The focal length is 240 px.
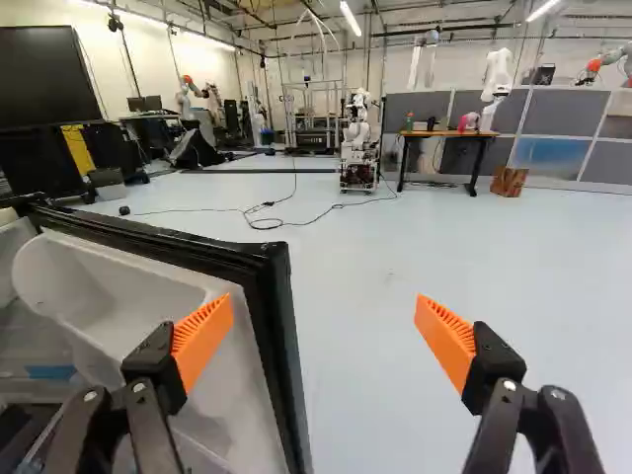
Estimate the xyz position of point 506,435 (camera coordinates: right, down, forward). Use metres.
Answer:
(0.066, 0.069, 0.084)

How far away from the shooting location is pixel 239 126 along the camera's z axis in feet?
25.622

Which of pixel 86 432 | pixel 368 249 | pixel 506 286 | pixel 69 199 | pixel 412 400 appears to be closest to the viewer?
pixel 86 432

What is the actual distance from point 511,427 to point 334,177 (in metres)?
4.083

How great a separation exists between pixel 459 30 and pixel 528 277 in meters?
7.837

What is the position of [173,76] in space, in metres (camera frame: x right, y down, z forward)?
(-4.272, -4.794, 6.483)

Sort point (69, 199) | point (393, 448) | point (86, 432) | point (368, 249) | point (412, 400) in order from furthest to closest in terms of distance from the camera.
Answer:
1. point (69, 199)
2. point (368, 249)
3. point (412, 400)
4. point (393, 448)
5. point (86, 432)

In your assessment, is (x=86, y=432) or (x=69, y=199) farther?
(x=69, y=199)

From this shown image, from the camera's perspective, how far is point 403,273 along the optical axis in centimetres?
160.2

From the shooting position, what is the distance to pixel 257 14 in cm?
691.7

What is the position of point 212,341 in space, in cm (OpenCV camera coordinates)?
(-7.3, 6.1, 15.2)

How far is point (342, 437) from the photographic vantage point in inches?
30.01

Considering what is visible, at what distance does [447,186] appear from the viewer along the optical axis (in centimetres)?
342.4

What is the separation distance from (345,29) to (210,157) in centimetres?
548.0

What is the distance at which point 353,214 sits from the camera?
252.8 cm

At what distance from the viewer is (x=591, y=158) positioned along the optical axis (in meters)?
2.876

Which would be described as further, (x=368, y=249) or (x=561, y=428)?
(x=368, y=249)

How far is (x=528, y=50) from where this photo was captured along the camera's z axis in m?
5.946

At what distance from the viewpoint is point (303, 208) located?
2.701 meters

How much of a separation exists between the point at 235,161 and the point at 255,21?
206.96 inches

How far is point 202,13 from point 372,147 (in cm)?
732.1

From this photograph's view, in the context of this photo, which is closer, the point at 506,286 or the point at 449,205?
the point at 506,286

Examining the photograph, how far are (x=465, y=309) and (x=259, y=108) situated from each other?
915.0cm
